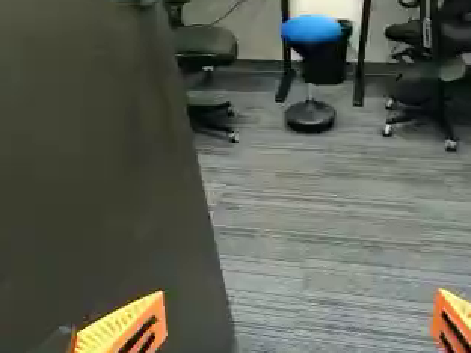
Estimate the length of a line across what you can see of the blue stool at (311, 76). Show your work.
Real size: about 60.1 cm
Edges: (311, 15), (311, 131)
Size in pixels = 131 - 15 = 116 px
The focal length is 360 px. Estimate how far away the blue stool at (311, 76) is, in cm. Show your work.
Distance = focal length * real size / size in pixels = 360 * 60.1 / 116 = 186.5 cm
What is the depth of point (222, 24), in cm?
279.4
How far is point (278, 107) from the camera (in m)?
2.46
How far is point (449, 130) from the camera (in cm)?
202.6
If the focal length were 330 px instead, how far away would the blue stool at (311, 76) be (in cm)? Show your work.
Distance = focal length * real size / size in pixels = 330 * 60.1 / 116 = 171.0 cm
